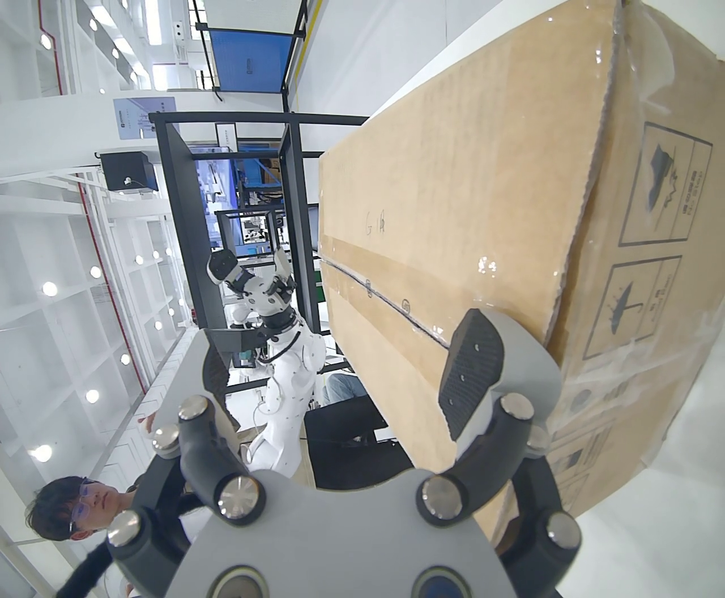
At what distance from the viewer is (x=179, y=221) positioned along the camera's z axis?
723mm

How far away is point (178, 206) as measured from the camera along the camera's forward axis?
716 mm

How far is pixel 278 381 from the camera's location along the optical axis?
540 mm

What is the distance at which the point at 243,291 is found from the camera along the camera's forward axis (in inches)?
18.22

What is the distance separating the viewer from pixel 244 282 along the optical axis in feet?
1.527

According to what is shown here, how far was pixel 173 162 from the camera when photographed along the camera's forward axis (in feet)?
2.284

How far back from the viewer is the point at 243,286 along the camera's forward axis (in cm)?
46.3
